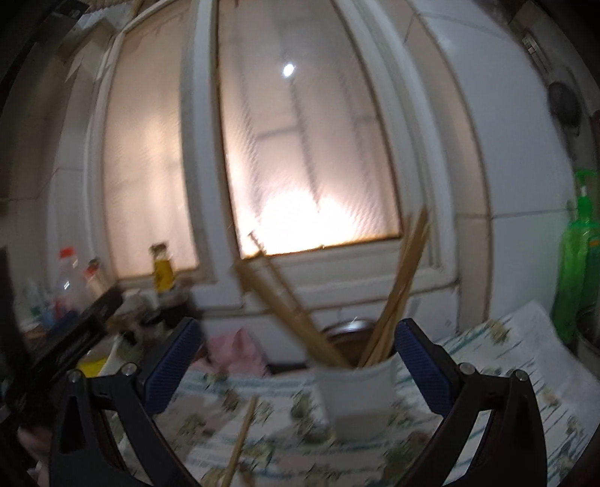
Q1. Point [250, 247] vs point [203, 350]: is the first one farther from the camera? (Y/N)
A1. Y

Q2. Let me know the depth of point [352, 137]. (Unit: m)
A2. Looks like 0.376 m.

Q3. Can you tell if point [167, 347] is closer to the camera than point [385, 67]? (Y/N)
A3. Y

Q4. Measure point [352, 137] to point [356, 301], straight line. (Unit: m)
A4. Approximately 0.288 m.

Q5. Depth reading at point [246, 359] in m?
A5. It's about 0.320 m away.

